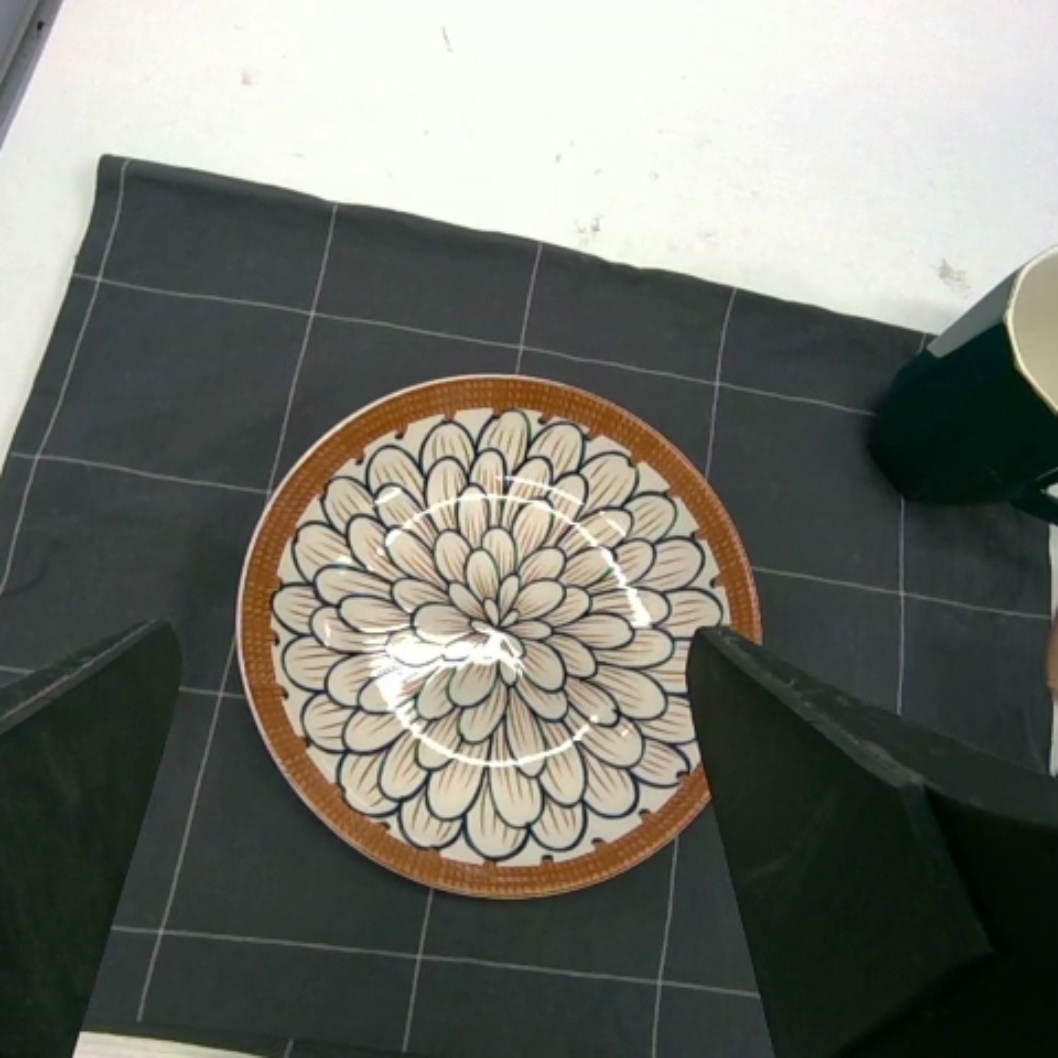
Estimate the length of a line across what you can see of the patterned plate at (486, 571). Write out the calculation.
Physical size ≈ 20.4 cm
Opposite edges: (413, 879), (570, 388)
Size in pixels = √((570 − 413)² + (879 − 388)²) = 515 px
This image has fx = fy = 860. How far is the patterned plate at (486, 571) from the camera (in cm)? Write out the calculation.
Depth = focal length × physical size / size in pixels = 860 × 20.4 / 515 = 34.1 cm
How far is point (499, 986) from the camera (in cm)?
32.4
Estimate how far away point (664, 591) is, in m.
0.365
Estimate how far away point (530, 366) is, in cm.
40.0
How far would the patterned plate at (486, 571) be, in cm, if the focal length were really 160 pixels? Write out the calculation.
Depth = focal length × physical size / size in pixels = 160 × 20.4 / 515 = 6.3 cm
